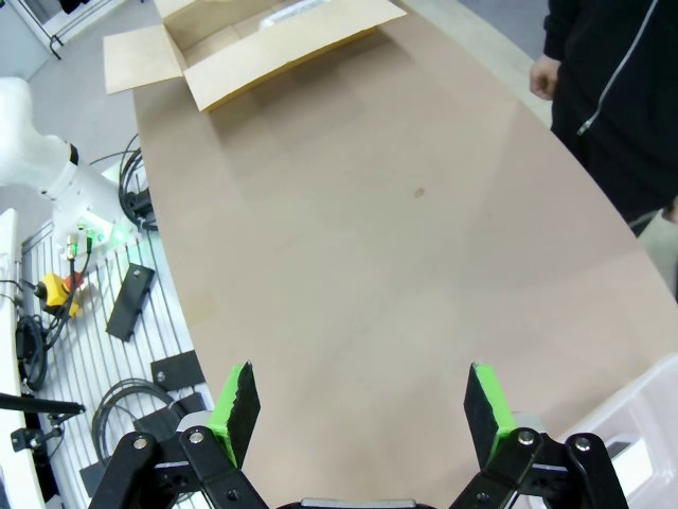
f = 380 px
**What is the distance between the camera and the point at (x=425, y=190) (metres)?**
0.492

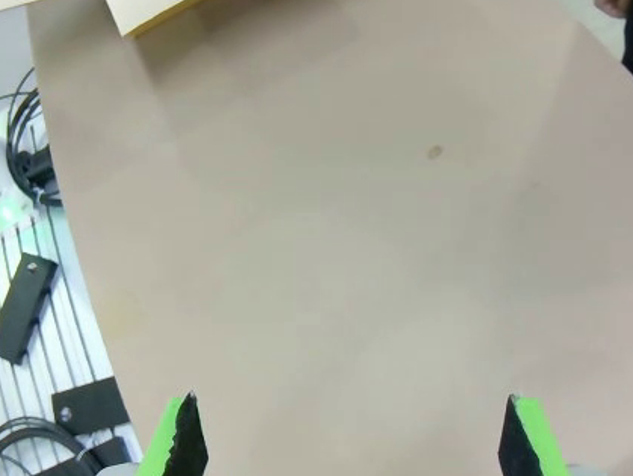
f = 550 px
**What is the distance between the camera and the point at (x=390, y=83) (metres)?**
0.527

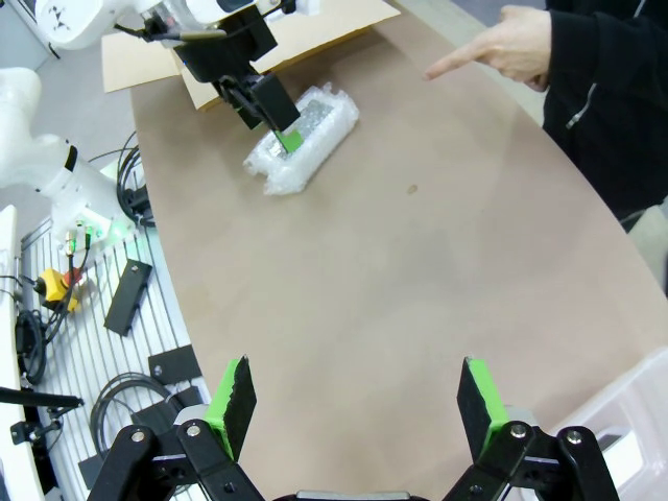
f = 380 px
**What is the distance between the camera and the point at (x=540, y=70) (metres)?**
0.334

